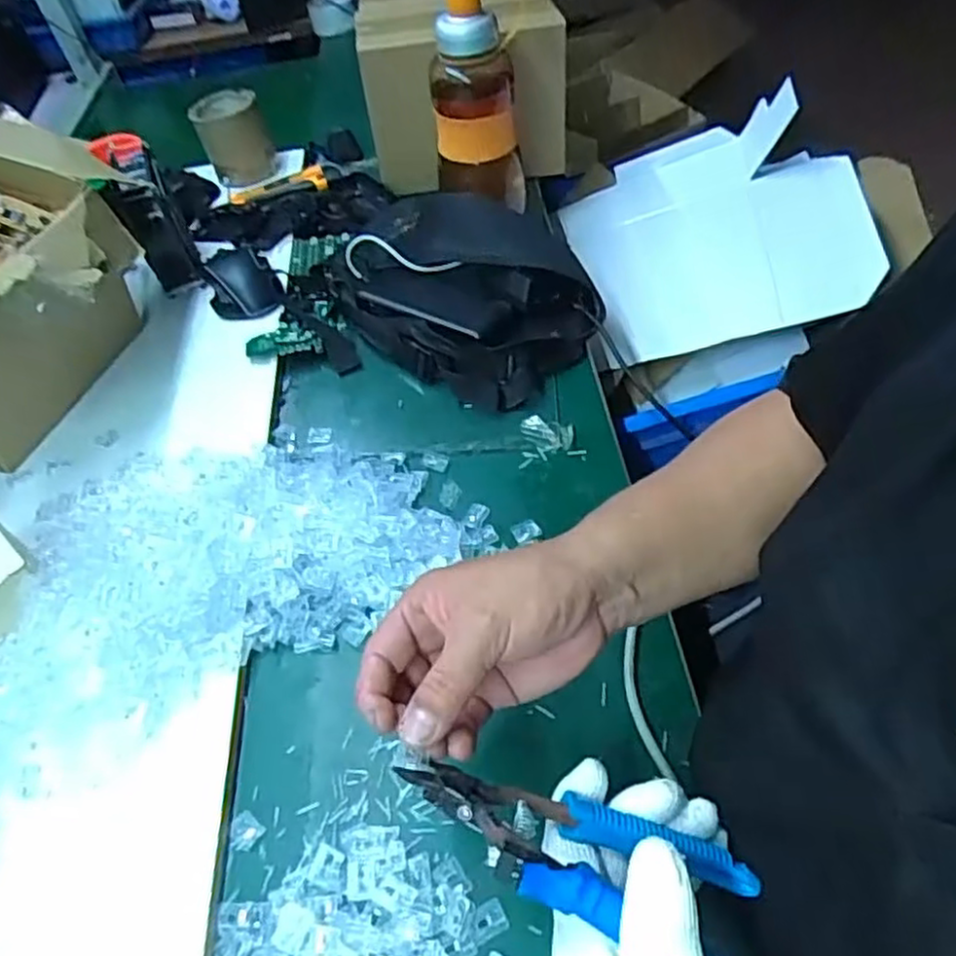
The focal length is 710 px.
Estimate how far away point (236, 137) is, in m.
0.854
